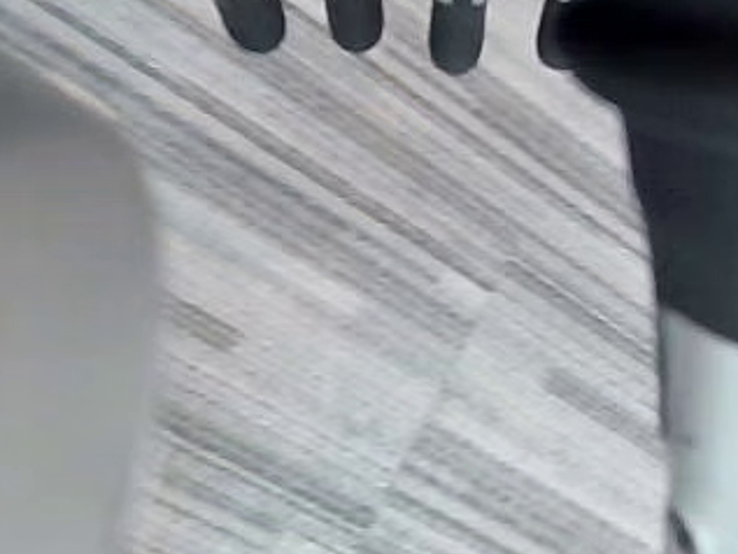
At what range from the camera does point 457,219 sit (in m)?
0.661

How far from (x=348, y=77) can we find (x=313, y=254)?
6.52 inches

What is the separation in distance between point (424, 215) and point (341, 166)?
90 millimetres

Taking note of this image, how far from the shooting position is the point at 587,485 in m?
0.691

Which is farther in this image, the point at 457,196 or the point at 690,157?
the point at 457,196

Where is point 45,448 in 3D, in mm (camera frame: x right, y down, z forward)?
(-64, 34, 154)

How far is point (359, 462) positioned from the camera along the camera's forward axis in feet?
2.089

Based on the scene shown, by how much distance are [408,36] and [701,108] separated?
1.989 feet

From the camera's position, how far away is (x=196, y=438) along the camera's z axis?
60.2 centimetres

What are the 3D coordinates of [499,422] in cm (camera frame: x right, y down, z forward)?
(12.4, 13.6, 66.9)

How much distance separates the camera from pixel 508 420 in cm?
67.1

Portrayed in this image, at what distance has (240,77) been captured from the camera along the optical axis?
0.614 metres

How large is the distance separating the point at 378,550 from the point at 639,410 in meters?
0.291

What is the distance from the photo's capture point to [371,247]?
2.101 ft

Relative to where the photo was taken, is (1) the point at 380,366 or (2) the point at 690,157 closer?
(2) the point at 690,157

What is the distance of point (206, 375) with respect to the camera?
60.4 cm

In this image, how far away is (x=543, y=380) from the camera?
2.232ft

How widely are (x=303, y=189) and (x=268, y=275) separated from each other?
81 millimetres

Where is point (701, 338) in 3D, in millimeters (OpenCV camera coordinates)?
(50, 9, 102)

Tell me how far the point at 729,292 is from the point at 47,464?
134 millimetres

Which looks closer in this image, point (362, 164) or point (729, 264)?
point (729, 264)
